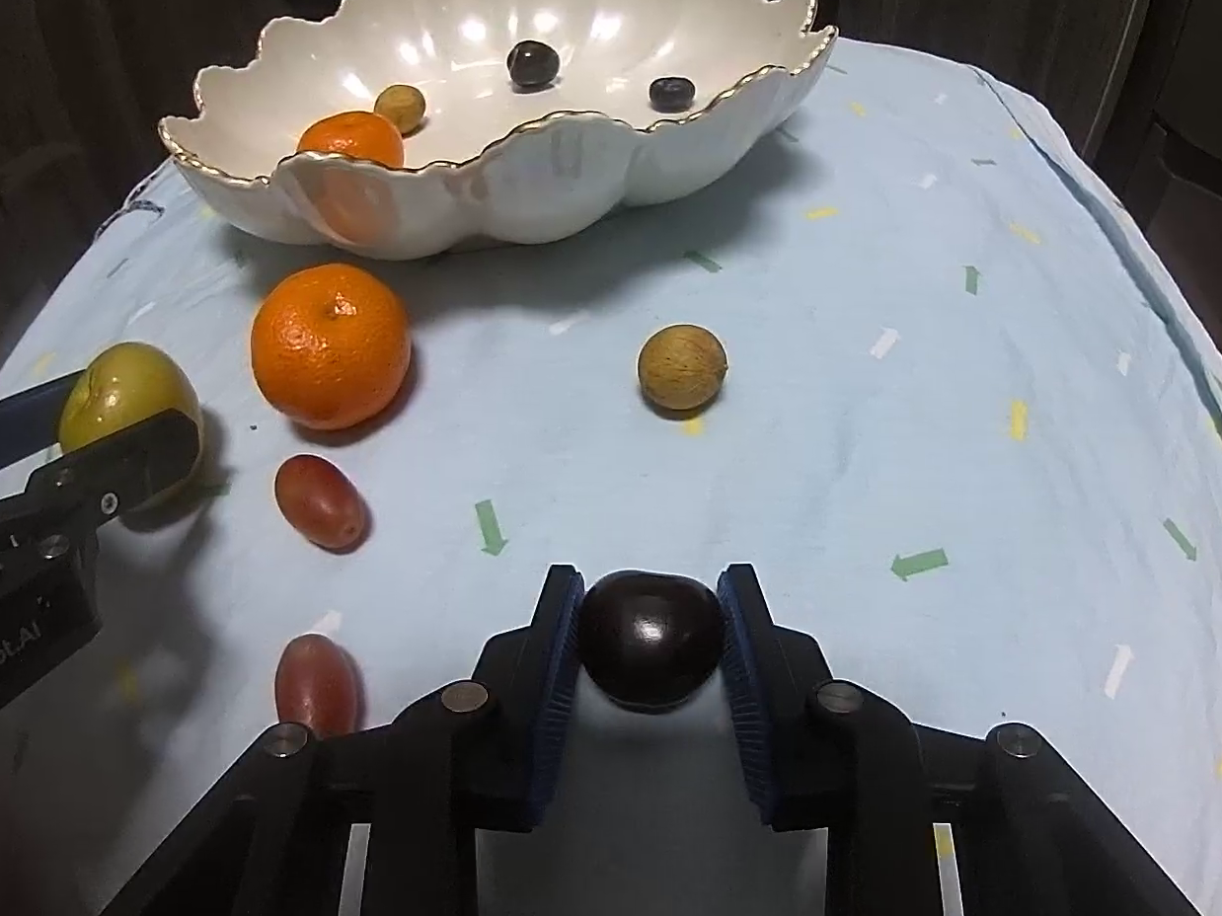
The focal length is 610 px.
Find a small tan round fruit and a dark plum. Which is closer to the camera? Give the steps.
Small tan round fruit: at (681, 368), depth ≈ 14.8 cm
Dark plum: at (651, 645), depth ≈ 10.0 cm
Comparison: 10.0 < 14.8
Closer to the camera: dark plum
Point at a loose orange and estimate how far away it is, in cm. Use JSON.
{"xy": [331, 346], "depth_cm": 13.5}
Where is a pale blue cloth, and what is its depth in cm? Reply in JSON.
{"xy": [987, 381], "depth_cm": 16.2}
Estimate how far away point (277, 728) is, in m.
0.063
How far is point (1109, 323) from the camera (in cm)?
17.7
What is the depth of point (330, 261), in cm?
20.0
